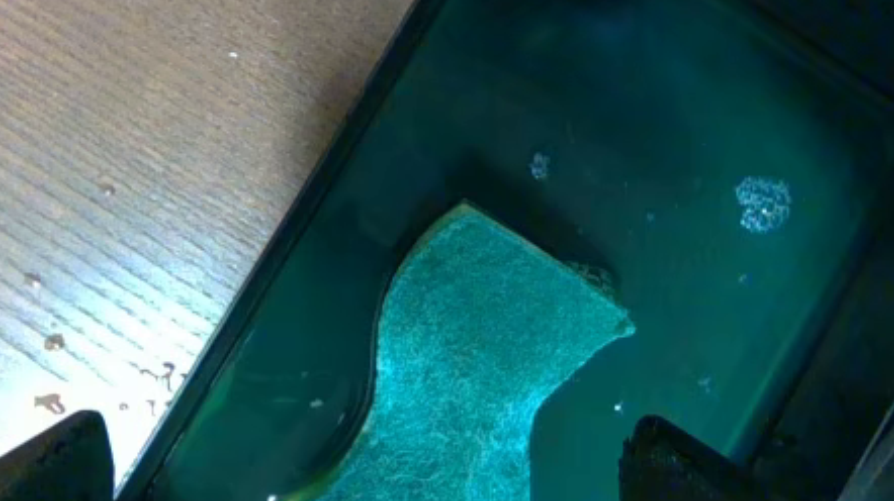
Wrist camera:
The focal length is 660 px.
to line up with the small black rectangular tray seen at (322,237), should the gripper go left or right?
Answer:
left
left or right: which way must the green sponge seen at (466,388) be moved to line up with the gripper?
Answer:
left
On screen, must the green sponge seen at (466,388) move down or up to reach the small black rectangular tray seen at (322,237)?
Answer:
up
